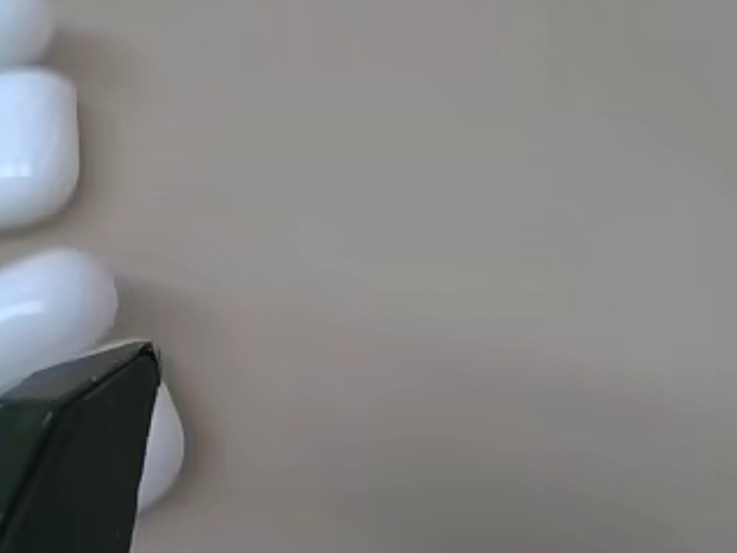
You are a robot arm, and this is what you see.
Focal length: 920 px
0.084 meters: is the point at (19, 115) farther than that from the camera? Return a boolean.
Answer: true
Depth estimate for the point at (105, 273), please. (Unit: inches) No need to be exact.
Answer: 7 inches
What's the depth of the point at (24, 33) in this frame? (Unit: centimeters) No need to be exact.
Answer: 19 centimeters
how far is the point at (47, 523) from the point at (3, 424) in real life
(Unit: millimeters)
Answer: 10 millimeters
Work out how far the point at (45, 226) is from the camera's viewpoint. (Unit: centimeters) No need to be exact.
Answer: 20 centimeters
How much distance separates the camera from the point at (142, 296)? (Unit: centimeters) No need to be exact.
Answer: 19 centimeters
